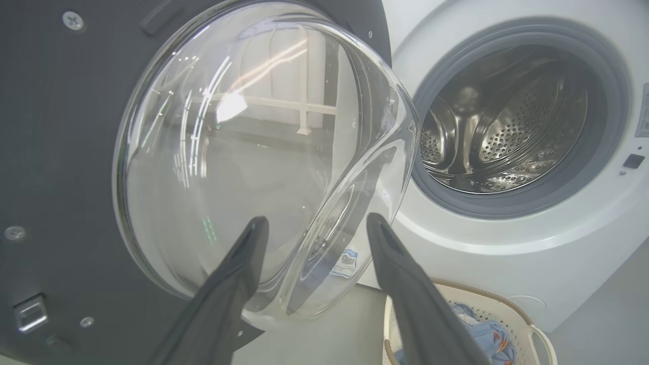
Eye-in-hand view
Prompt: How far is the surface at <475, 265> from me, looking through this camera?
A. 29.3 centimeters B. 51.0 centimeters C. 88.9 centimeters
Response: B.

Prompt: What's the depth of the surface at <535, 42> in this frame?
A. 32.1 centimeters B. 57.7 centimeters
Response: A.

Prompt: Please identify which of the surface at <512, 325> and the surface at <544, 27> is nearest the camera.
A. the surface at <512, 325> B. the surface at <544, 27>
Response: B.

